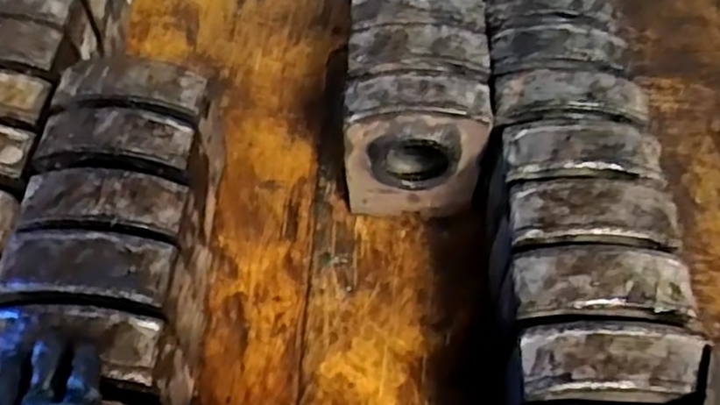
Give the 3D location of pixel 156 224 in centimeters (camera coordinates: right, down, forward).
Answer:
(-19.5, 2.1, 67.1)

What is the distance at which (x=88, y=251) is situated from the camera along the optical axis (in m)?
0.632

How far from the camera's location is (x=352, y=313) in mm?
804

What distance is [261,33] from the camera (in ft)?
3.543

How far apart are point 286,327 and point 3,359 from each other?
1.004ft

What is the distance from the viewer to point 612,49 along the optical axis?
0.812 meters

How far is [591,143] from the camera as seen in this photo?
71.0 centimetres

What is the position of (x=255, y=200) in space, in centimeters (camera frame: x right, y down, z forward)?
(-13.5, -0.3, 90.1)

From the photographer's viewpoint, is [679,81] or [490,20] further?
[679,81]

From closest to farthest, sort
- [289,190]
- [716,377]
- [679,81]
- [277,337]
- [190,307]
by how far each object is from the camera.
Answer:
[716,377]
[190,307]
[277,337]
[289,190]
[679,81]

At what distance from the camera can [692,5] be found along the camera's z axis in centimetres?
112.2

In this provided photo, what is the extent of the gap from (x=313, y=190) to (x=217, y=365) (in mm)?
257

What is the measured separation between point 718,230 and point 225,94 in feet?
2.261

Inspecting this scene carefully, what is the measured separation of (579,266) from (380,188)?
0.282 metres

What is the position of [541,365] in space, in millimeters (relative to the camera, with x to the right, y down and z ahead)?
(153, 137, 589)

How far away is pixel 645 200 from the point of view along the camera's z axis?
0.681m

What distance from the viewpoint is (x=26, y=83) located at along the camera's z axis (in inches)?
30.42

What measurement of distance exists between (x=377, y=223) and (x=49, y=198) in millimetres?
382

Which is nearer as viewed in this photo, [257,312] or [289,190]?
[257,312]

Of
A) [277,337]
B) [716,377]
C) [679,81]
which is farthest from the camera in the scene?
[679,81]

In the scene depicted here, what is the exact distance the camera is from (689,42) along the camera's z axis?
1073mm

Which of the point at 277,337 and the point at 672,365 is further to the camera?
the point at 277,337

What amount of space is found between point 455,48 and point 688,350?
1.318 feet
